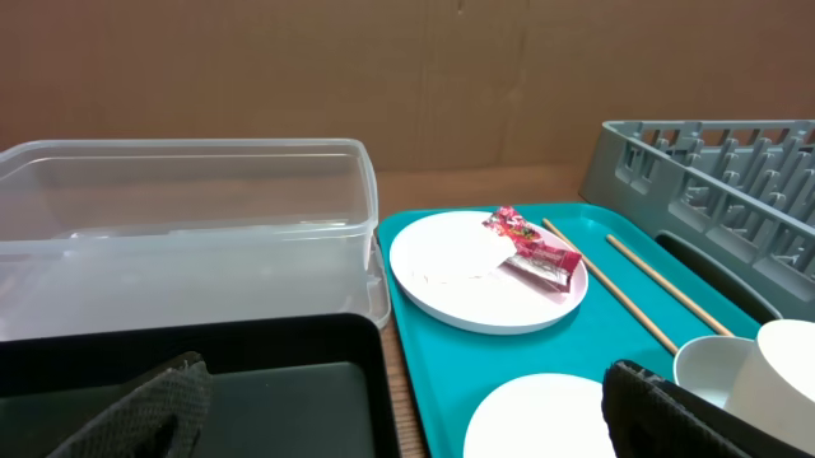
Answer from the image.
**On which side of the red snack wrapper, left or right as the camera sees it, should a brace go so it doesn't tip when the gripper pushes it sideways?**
Right

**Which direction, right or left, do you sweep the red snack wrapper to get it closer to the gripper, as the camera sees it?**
Left

